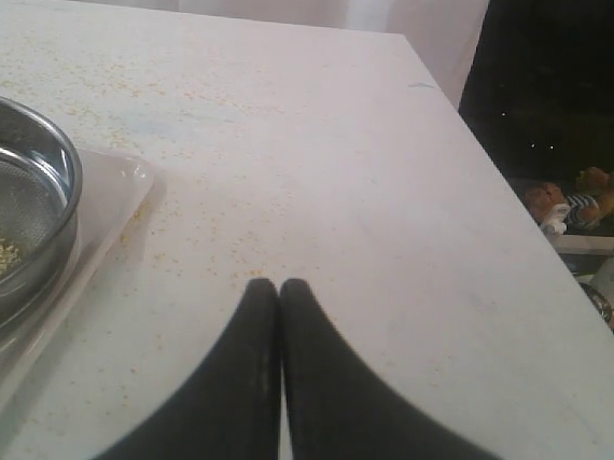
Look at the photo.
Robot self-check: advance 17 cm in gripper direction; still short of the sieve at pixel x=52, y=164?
Yes
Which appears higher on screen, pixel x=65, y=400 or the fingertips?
The fingertips
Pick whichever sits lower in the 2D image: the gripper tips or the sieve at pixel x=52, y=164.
The gripper tips
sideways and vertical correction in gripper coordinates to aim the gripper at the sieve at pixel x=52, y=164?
14.8 cm left; 4.5 cm down
